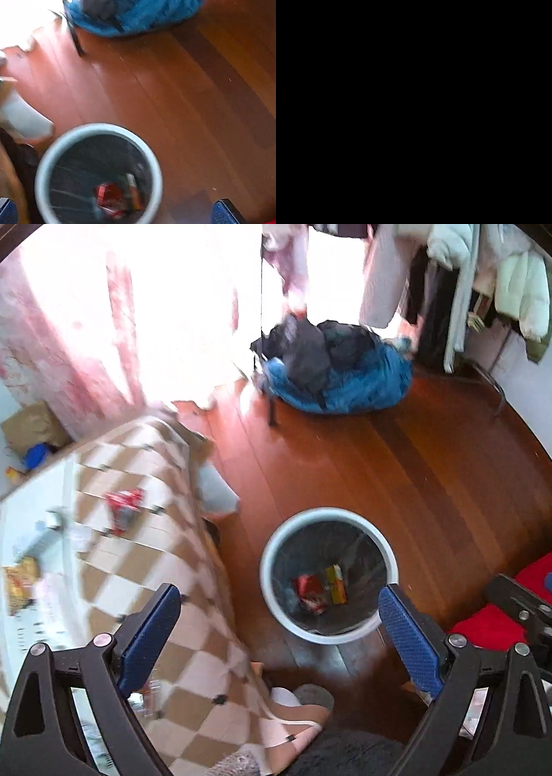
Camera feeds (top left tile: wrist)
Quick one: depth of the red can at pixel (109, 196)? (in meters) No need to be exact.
0.62m.
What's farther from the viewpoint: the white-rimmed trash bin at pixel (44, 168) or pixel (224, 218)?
The white-rimmed trash bin at pixel (44, 168).
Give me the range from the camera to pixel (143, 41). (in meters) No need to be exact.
0.98m.
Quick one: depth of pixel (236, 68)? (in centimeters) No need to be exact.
87cm.
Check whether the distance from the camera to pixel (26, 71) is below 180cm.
Yes.
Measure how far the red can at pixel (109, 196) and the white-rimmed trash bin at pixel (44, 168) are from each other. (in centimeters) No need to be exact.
24cm.
